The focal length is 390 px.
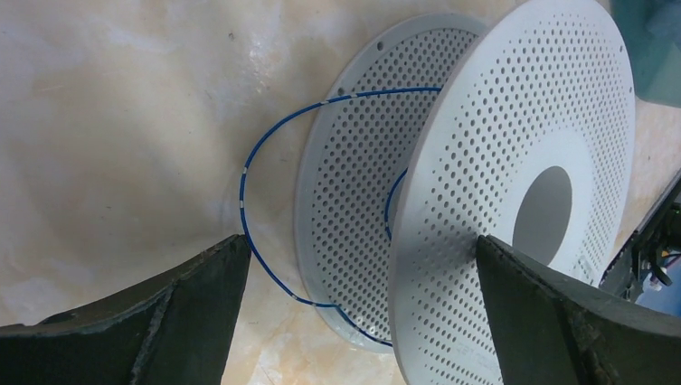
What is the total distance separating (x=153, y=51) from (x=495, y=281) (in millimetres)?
136

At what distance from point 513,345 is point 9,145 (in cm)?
15.6

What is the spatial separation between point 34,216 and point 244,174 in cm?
6.7

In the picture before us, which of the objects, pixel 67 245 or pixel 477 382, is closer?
pixel 67 245

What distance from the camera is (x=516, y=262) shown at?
11.4 centimetres

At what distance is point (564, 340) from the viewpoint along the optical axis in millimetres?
81

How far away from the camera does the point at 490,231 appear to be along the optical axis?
15.1 cm

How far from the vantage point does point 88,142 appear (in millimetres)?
127

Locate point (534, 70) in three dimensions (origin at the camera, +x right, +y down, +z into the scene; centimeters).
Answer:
(7.4, -4.7, 14.5)

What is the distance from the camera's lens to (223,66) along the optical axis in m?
0.146

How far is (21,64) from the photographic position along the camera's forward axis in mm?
115

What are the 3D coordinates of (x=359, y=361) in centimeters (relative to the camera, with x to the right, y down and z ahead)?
(1.1, 9.7, 22.2)

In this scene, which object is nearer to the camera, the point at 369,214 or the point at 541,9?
the point at 541,9

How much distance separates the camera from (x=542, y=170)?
6.51 inches

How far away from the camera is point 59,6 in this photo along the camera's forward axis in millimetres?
117

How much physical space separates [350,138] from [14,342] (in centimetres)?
14.8

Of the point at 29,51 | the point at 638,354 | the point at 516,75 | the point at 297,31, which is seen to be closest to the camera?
the point at 638,354

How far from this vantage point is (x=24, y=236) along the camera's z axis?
12.3cm

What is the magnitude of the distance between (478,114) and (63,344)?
0.407ft

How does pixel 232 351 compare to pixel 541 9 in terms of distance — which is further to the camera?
pixel 232 351

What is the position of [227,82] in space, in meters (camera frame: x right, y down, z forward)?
(-0.042, -0.041, 0.148)

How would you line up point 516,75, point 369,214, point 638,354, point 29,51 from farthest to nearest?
point 369,214, point 516,75, point 29,51, point 638,354

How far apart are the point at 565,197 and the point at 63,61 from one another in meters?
0.214
